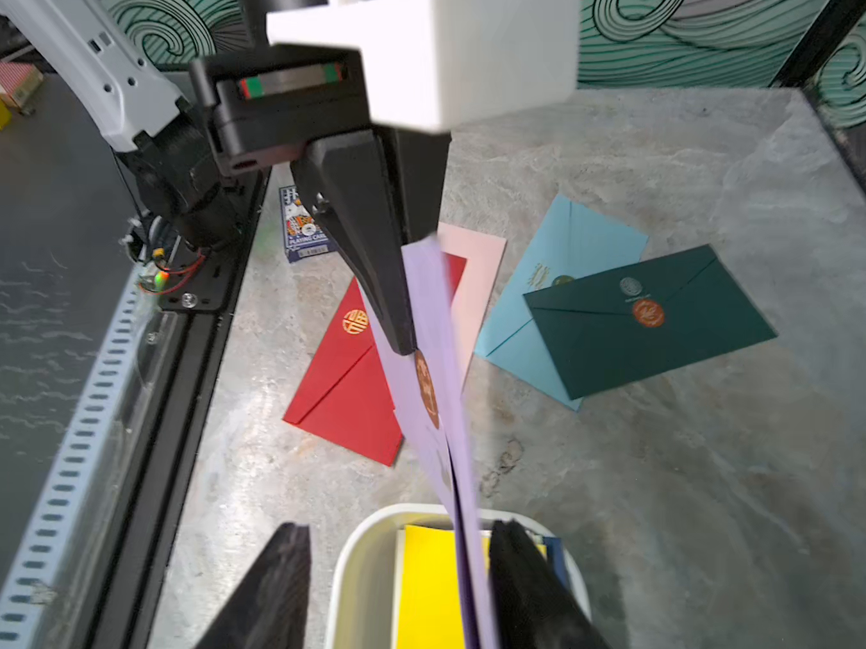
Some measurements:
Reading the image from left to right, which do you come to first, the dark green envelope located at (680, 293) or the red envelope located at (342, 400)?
The red envelope

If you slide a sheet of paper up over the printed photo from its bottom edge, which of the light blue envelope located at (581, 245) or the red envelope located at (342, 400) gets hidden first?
The red envelope

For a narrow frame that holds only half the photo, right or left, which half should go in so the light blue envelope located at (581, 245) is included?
Right

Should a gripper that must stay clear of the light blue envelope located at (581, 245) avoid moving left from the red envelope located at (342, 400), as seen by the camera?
No

